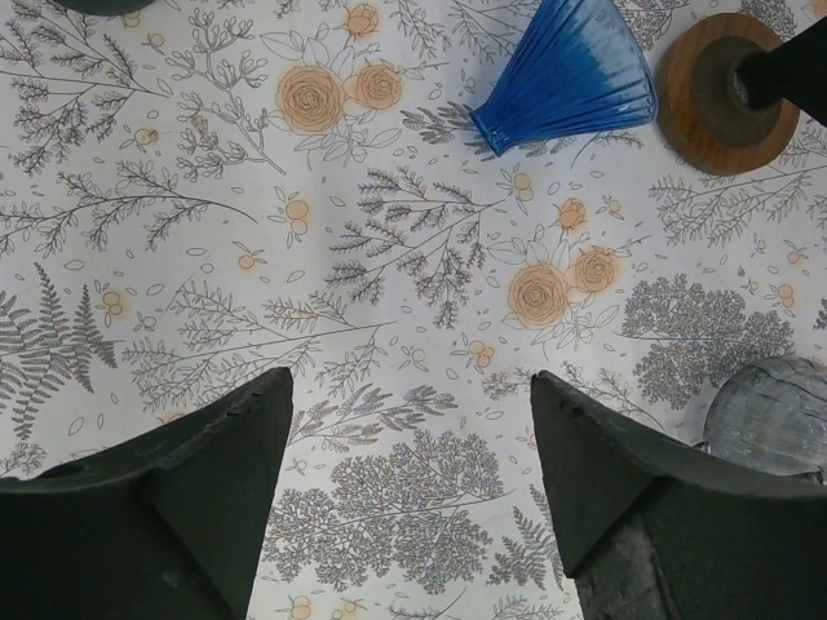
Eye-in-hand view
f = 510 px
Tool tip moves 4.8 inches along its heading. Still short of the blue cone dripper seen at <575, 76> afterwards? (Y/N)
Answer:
Y.
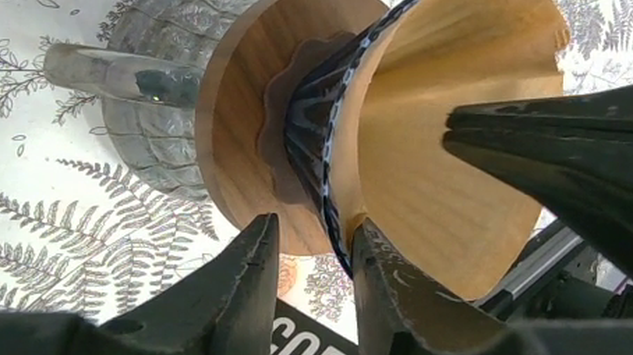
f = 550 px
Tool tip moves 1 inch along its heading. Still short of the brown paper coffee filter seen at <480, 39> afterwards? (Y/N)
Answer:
Y.
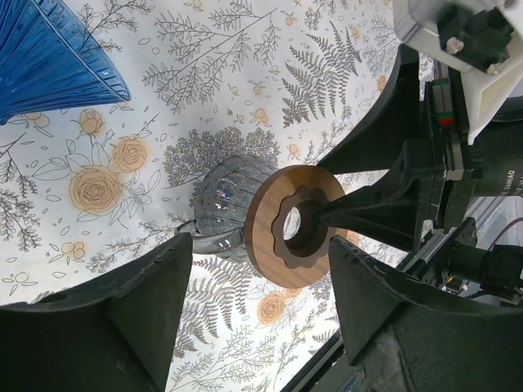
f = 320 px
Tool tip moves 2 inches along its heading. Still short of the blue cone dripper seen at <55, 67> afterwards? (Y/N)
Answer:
Y.
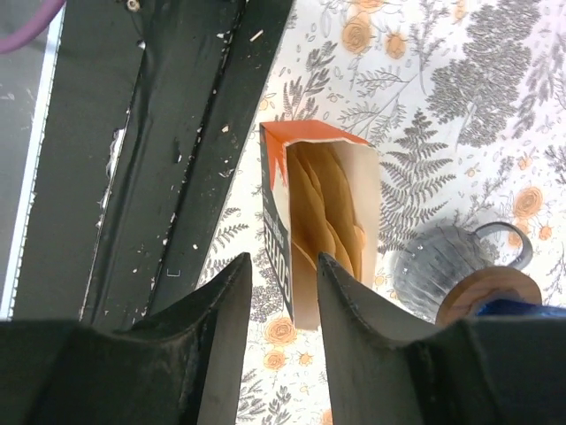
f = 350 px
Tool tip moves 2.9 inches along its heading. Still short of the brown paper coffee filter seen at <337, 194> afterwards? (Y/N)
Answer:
Y.
